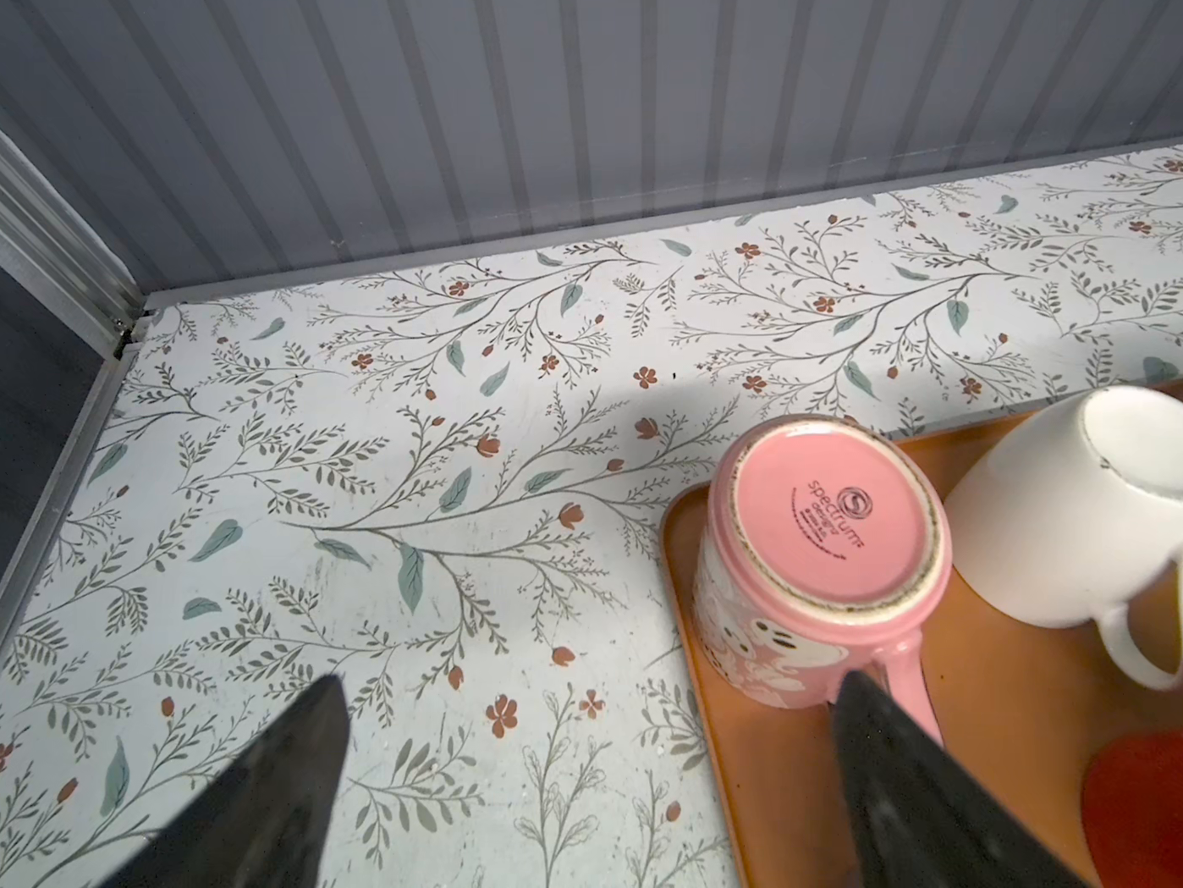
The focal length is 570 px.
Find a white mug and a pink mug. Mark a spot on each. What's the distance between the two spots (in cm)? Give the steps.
White mug: pixel (1092, 498), depth ≈ 23.0 cm
Pink mug: pixel (822, 576), depth ≈ 19.8 cm
Offset across the image ≈ 12.4 cm
Depth offset = 23.0 − 19.8 = 3.2 cm
Total distance = √(offset across the image² + depth offset²) = √(12.4² + 3.2²) = 12.8 cm
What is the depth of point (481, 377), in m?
0.410
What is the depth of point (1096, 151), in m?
0.495
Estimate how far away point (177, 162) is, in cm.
44.6
